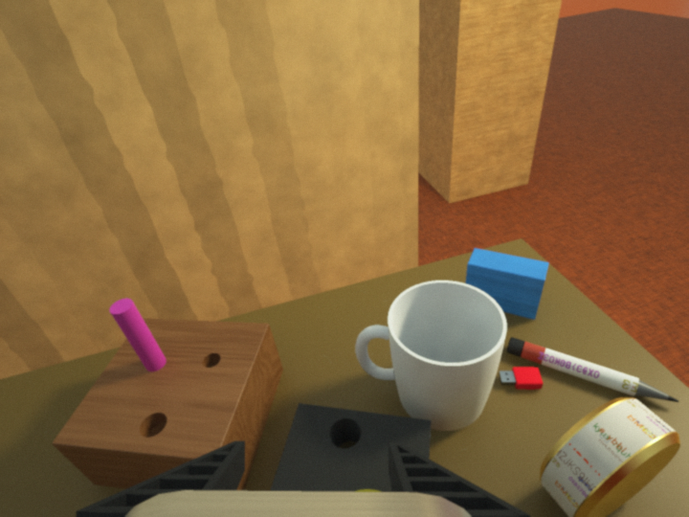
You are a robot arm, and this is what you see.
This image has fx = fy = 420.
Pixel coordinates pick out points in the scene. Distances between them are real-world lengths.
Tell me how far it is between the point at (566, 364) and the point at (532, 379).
Roughly 0.034 meters.
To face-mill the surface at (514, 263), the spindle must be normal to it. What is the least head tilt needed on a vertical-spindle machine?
Roughly 0°.
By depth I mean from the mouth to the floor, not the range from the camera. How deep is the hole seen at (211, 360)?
Roughly 0.012 meters.
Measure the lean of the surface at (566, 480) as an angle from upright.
Roughly 20°.
